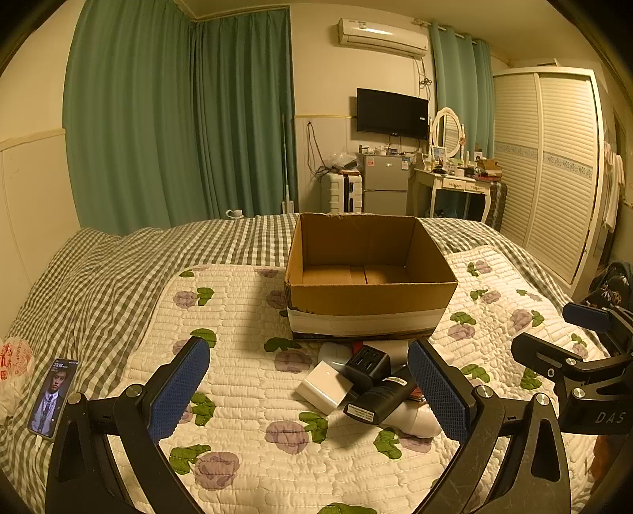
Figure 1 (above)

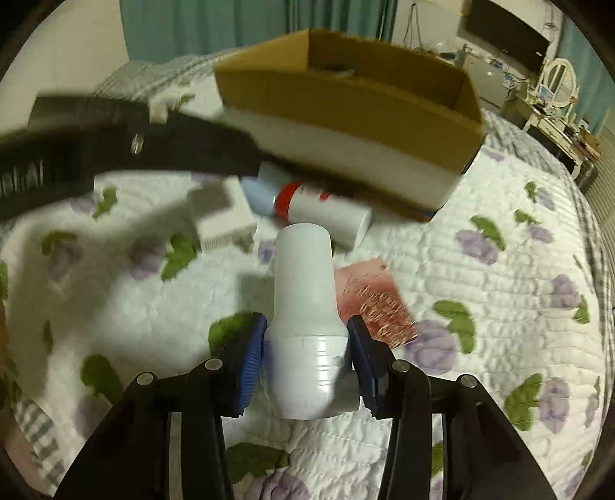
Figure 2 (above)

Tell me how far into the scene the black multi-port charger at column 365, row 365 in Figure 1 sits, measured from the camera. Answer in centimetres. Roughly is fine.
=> 26
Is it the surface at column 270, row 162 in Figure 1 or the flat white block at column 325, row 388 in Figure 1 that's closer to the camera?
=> flat white block at column 325, row 388 in Figure 1
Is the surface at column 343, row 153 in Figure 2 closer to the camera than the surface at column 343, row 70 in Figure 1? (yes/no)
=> yes
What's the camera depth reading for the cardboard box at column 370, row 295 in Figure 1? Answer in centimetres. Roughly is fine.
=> 27
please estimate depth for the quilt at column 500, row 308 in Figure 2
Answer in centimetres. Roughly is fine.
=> 15
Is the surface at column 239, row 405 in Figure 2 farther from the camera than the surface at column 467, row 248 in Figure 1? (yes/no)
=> no
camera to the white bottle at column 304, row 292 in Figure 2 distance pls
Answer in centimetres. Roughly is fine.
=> 11
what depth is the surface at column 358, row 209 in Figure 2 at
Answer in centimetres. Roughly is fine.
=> 18
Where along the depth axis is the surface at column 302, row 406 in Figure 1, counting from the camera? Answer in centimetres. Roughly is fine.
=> 25
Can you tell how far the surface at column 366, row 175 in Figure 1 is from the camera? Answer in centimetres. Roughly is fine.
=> 180
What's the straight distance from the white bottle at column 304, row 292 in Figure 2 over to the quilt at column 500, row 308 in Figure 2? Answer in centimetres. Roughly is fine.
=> 17
